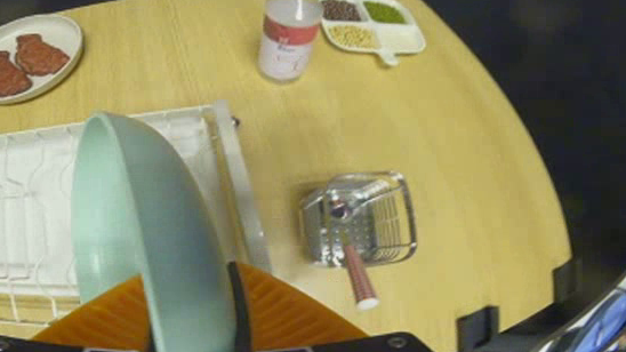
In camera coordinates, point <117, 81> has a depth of 40.2cm.
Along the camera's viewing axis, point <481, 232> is 43.6cm out.
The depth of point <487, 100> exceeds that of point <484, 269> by 10.2cm.
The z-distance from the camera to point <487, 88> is 53.2cm.
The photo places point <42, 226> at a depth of 31.4cm.
